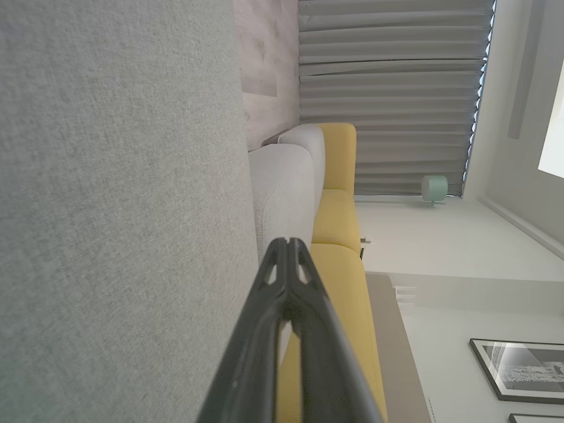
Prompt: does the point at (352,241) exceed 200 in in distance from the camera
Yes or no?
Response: no

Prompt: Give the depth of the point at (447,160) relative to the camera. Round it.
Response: 3.43 m

